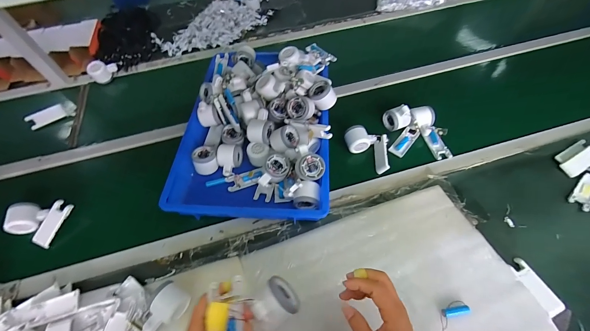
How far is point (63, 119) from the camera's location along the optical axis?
33.49 inches

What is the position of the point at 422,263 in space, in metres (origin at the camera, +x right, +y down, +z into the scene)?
(0.260, 0.199, 0.530)

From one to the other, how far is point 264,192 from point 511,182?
1.970 ft

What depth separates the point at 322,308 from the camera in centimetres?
54.2

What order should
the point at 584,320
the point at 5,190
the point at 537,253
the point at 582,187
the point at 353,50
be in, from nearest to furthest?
the point at 584,320
the point at 537,253
the point at 582,187
the point at 5,190
the point at 353,50

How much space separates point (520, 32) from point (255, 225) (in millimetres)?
1467

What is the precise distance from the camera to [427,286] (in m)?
0.510

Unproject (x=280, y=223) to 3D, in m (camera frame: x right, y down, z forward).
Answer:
(-0.033, 0.135, 0.603)

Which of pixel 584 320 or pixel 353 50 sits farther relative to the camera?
pixel 353 50

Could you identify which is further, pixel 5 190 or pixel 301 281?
pixel 5 190

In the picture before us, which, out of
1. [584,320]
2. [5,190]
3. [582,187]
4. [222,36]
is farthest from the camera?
[222,36]

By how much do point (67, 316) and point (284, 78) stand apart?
68.7 cm

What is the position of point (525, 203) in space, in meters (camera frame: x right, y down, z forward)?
(0.531, 0.088, 0.602)

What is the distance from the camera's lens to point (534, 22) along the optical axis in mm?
1145

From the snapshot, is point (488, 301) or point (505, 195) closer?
point (488, 301)

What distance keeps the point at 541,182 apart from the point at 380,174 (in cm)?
38.0

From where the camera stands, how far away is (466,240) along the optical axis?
0.555 metres

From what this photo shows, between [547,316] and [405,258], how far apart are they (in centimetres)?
25.8

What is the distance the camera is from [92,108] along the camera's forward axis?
933 millimetres

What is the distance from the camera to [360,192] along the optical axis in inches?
24.91

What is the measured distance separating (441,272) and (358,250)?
6.61 inches

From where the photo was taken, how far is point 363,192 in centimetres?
63.2

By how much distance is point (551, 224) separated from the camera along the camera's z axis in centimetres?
57.0
